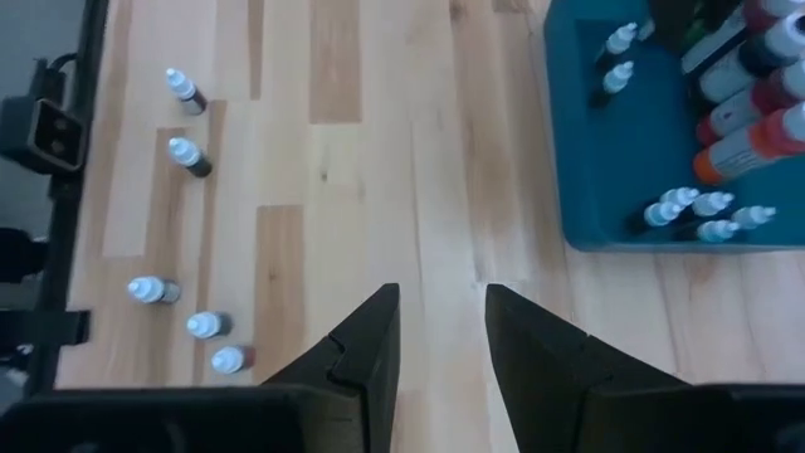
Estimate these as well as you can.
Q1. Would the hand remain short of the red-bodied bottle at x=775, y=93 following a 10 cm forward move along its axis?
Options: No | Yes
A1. Yes

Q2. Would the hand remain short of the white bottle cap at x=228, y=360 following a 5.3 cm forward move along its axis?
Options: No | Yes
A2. Yes

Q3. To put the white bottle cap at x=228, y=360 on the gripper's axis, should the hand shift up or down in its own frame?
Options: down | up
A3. down

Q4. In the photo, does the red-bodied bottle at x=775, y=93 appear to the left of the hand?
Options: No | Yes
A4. No

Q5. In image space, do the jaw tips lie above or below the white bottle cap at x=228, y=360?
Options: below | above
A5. above

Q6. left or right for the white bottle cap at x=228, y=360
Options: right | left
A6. left

